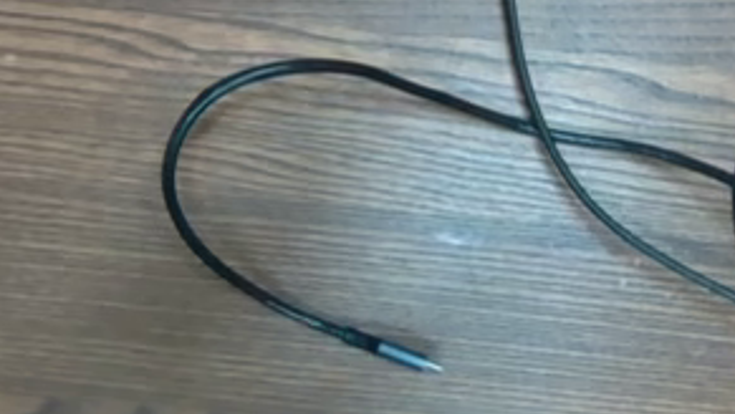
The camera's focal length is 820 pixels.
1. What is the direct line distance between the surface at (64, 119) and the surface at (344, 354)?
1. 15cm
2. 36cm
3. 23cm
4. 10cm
1
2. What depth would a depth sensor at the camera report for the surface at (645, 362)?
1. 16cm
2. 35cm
2
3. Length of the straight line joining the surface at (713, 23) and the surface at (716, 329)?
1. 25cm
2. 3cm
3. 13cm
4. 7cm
3
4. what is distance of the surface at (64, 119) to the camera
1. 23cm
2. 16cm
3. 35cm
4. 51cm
3
